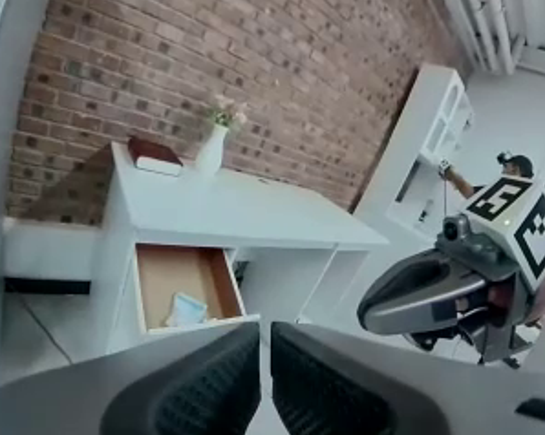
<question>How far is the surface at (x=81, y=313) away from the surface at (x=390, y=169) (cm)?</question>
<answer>226.7 centimetres.</answer>
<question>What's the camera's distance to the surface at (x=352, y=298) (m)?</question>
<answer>2.227 metres.</answer>
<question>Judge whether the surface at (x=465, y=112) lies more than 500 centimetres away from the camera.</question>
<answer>Nope.</answer>
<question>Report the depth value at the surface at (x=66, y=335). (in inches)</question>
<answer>41.7 inches.</answer>
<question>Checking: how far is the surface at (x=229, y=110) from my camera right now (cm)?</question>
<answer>113.2 centimetres.</answer>
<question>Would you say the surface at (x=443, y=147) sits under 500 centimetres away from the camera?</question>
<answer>Yep.</answer>
